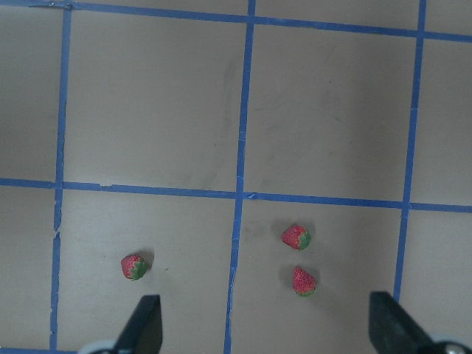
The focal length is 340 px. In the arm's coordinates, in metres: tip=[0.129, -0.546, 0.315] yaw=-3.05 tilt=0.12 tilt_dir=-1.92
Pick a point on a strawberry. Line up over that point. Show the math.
Strawberry: pixel (297, 236)
Going straight down, the gripper lands at: (237, 219)
Error right in the image ≈ 0.078 m
Error up in the image ≈ -0.021 m
Image right, in the arm's axes = (cos(yaw), sin(yaw)) = (cos(-3.05), sin(-3.05)) = (-0.996, -0.091)
Image up, in the arm's axes = (-sin(yaw), cos(yaw)) = (0.091, -0.996)
Move = error right × image right + error up × image up = 0.078 × (-0.996, -0.091) + (-0.021) × (0.091, -0.996) = (-0.080, 0.014) m
Goal = tip + move = (0.129, -0.546) + (-0.080, 0.014) = (0.049, -0.532) m
Length of the move = √((-0.080)² + 0.014²) = 0.081 m
Lined up to begin with (within 0.02 m)? 0.081 ≥ 0.02, so no
